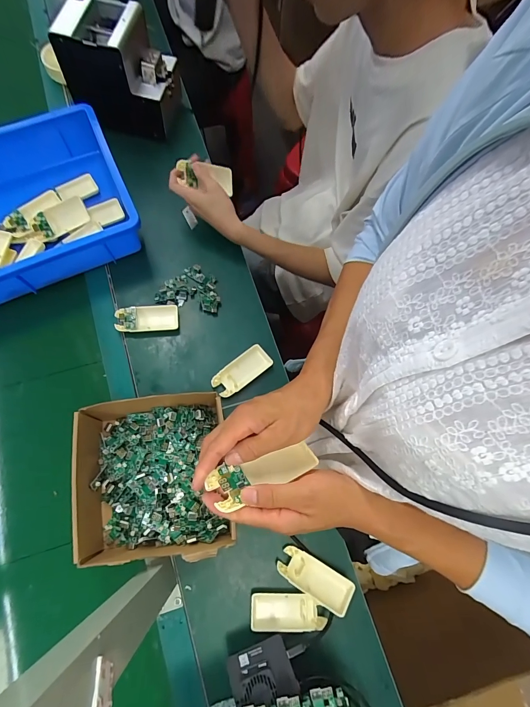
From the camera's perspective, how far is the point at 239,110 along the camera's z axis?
1111 mm

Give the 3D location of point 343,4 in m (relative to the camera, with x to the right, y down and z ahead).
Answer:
(0.090, -0.408, 0.451)

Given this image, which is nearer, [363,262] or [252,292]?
[363,262]

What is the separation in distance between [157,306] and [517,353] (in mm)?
526

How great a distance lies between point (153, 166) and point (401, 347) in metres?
0.718

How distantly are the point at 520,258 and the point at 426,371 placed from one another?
65mm

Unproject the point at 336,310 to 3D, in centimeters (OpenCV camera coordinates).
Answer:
(7.3, -4.0, 35.2)

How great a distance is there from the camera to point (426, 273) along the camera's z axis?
0.637 feet

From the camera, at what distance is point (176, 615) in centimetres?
41.1

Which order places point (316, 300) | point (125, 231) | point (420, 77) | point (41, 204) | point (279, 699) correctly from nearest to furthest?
point (279, 699) < point (420, 77) < point (125, 231) < point (41, 204) < point (316, 300)

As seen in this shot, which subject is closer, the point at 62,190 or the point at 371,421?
the point at 371,421

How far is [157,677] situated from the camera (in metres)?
0.380

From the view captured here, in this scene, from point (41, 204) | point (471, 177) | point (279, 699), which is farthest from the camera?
point (41, 204)

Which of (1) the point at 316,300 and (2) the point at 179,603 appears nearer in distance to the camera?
(2) the point at 179,603

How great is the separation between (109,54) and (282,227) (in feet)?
1.364

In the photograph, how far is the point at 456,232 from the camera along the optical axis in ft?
0.616

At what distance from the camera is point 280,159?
56.93 inches

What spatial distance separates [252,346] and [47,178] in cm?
58.8

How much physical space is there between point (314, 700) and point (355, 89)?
89.1 cm

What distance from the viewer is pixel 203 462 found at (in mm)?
272

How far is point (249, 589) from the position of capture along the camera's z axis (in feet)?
1.412

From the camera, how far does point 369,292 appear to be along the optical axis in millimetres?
228

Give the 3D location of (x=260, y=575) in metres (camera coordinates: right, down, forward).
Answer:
(-0.007, 0.332, 0.441)
